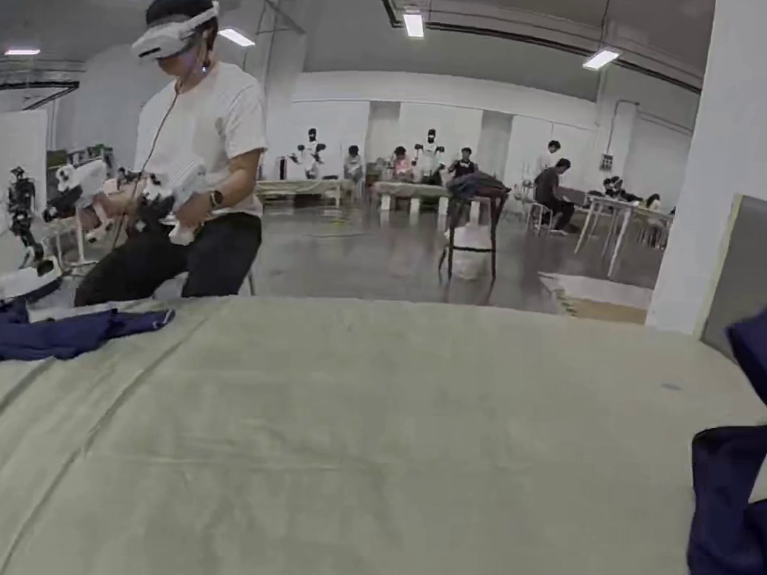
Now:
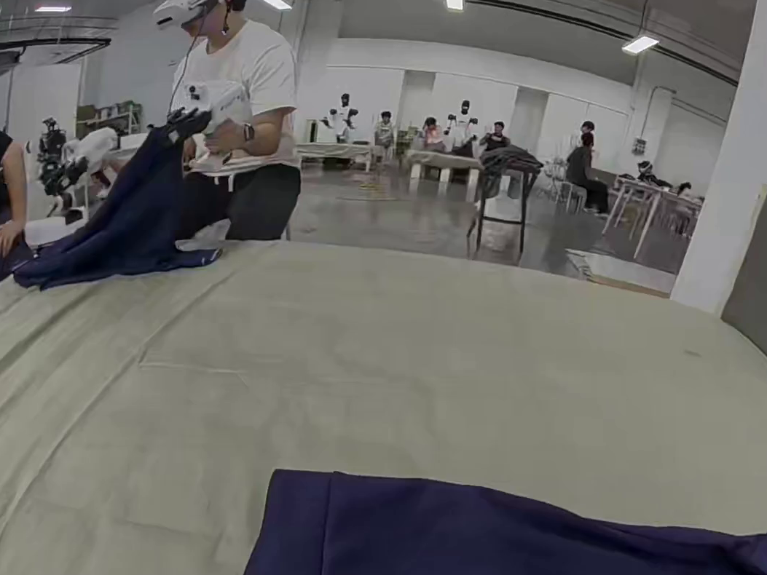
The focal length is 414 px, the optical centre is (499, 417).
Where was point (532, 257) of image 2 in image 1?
[504, 284]
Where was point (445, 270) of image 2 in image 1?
[406, 318]
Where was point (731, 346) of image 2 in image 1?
[711, 374]
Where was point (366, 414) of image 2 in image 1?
[314, 507]
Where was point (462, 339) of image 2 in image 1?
[420, 402]
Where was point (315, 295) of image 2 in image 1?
[267, 361]
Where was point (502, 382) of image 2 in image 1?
[464, 452]
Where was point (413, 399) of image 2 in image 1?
[365, 484]
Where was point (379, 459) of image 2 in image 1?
[327, 562]
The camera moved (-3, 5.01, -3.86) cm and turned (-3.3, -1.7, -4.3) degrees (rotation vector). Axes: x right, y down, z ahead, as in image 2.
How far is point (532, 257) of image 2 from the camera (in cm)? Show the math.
Same point in image 1: (504, 284)
Lens distortion: too large to triangulate
Depth ≈ 295.9 cm
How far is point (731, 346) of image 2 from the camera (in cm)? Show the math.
Same point in image 1: (711, 374)
Lens distortion: too large to triangulate
Depth ≈ 80.0 cm
